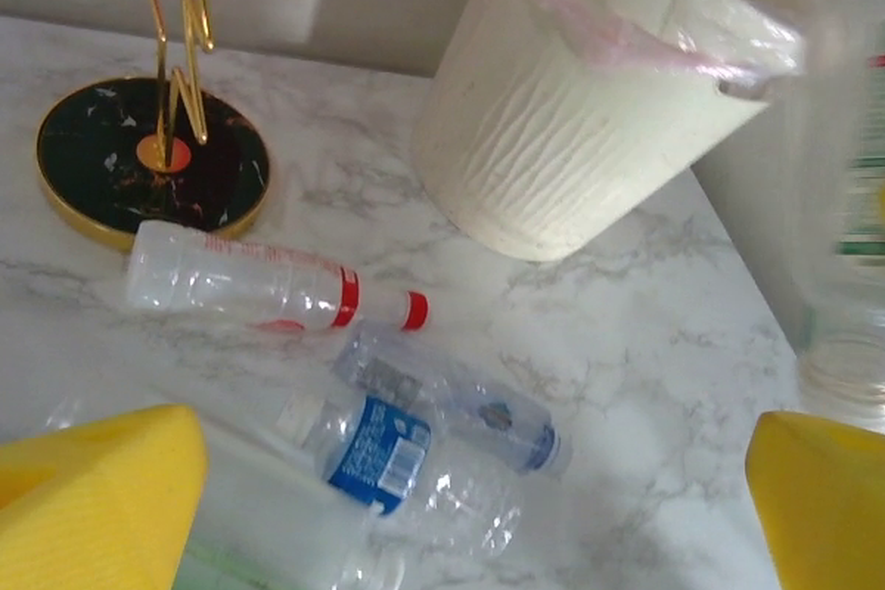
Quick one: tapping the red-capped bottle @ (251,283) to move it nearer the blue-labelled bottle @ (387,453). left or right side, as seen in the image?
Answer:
left
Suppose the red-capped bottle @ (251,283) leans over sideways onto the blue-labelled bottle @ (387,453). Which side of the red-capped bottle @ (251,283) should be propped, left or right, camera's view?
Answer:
right
